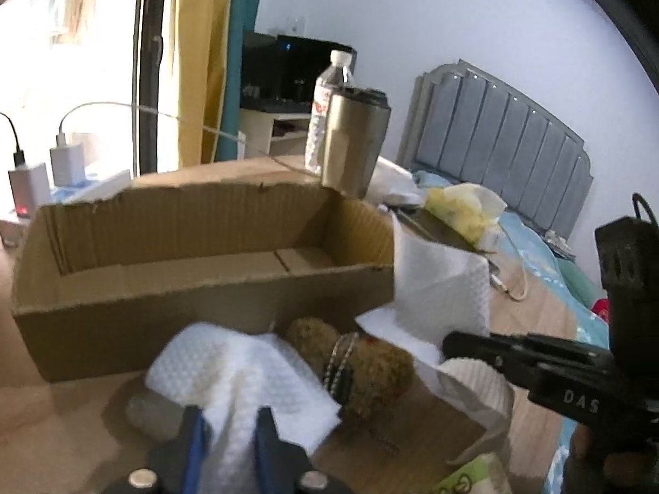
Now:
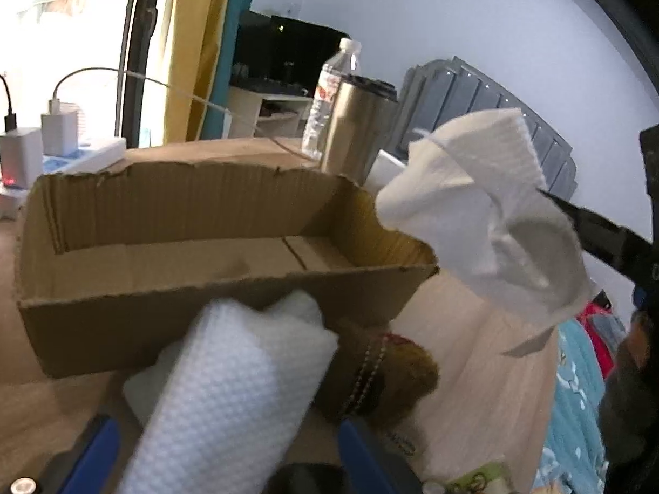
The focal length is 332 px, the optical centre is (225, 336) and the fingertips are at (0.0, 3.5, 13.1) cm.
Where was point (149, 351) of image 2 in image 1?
[141, 357]
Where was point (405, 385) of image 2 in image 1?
[376, 379]
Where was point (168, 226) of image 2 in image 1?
[161, 245]
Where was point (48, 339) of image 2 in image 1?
[40, 346]
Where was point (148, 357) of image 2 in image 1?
[140, 363]
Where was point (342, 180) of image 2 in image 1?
[329, 191]
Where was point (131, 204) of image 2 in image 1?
[125, 227]
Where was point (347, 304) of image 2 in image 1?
[335, 306]
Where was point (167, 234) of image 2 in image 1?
[161, 253]
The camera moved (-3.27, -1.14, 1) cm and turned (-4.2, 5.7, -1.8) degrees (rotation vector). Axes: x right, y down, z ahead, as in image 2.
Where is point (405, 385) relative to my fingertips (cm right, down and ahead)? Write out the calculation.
Same point in image 1: (376, 379)
Lens distortion: too large to triangulate
Estimated depth ≈ 15.2 cm
Right of the camera ≈ 9.3 cm
Down from the camera ≈ 2.6 cm
From the fingertips = (right, down, depth) - fingertips = (9.3, 2.6, 15.2) - (0.0, 3.5, 13.1) = (9.3, -0.9, 2.1) cm
Between the fingers? no
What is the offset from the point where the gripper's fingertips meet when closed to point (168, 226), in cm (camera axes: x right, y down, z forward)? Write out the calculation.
Same point in image 1: (161, 245)
Lens distortion: small
Without the rotation = (161, 245) rotated by (4.2, -5.7, 1.8) degrees = (127, 213)
Shift in x = 127 - 168 = -41 px
Pixels from centre = 127 - 225 = -98 px
Depth = (focal length × move right - pixels from centre × move ahead) / shift = (332 × (-3.27) - (-98) × 1) / (-41) = (-1085.64 - (-98)) / (-41) = -987.64 / (-41) = 24.1 cm
Right of the camera ≈ -4.3 cm
Down from the camera ≈ -8.4 cm
From the fingertips = (right, down, depth) - fingertips = (-4.3, -8.4, 24.1) - (0.0, 3.5, 13.1) = (-4.3, -11.9, 11.0) cm
Between the fingers? no
